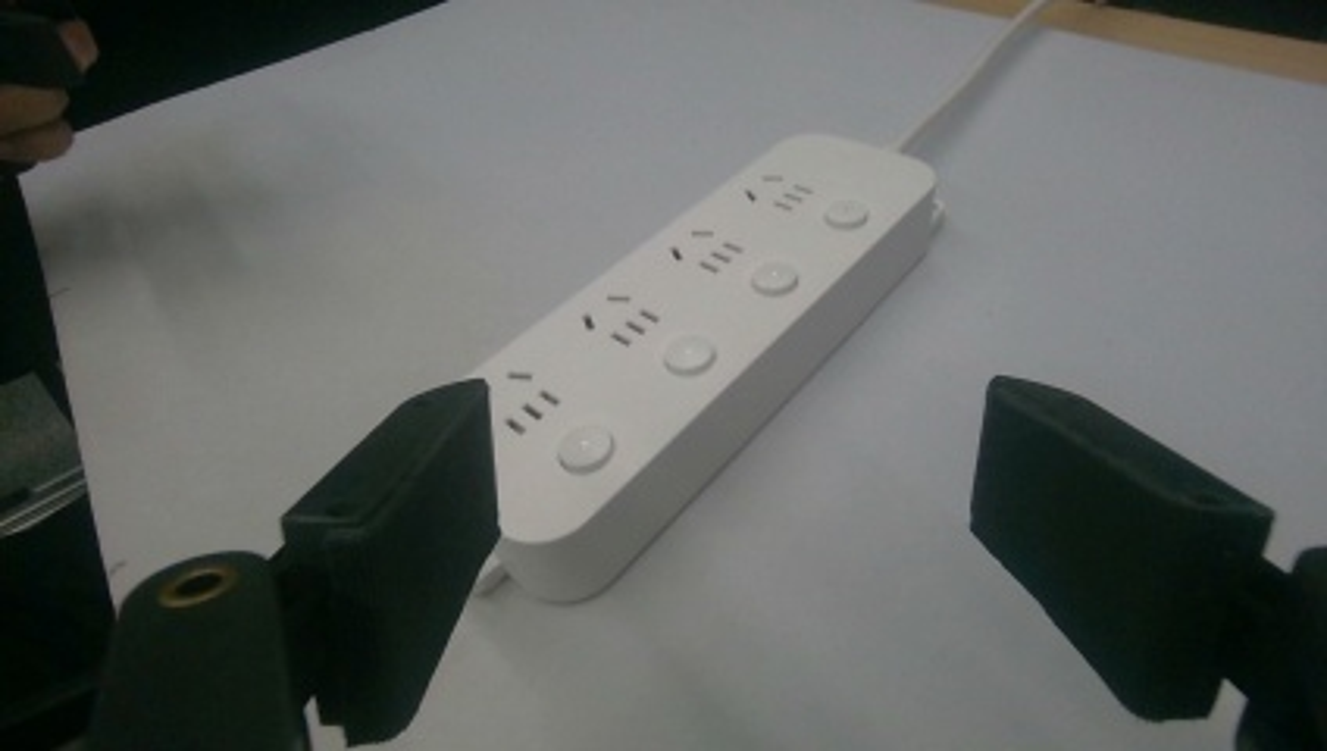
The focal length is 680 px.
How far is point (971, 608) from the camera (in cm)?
17.0
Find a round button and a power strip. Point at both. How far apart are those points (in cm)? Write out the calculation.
Round button: at (586, 445), depth: about 17.8 cm
Power strip: at (643, 383), depth: about 19.3 cm
Gap in the image plane: about 2.2 cm
Depth gap = 19.3 - 17.8 = 1.5 cm
Total distance = sqrt(gap in the image plane^2 + depth gap^2) = sqrt(2.2^2 + 1.5^2) = 2.7 cm
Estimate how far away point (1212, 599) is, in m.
0.064
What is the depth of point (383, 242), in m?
0.318
